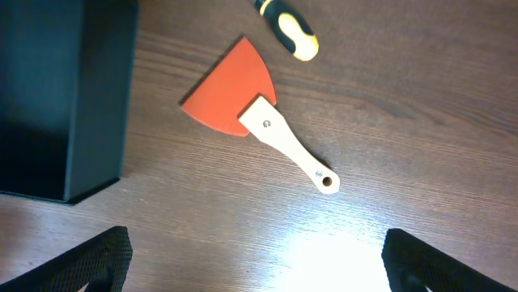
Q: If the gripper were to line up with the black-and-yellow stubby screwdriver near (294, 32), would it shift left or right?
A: right
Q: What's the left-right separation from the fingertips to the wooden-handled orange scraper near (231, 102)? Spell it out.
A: left by one inch
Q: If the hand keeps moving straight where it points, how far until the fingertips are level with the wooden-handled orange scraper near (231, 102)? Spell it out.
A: eight inches
